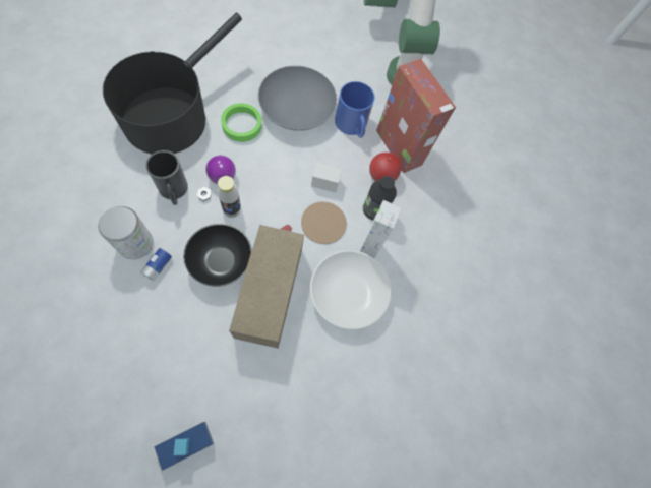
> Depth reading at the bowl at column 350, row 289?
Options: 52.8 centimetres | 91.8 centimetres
91.8 centimetres
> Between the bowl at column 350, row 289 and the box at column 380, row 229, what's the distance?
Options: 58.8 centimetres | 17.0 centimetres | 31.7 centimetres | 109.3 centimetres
17.0 centimetres
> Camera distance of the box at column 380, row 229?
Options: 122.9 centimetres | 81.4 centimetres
81.4 centimetres
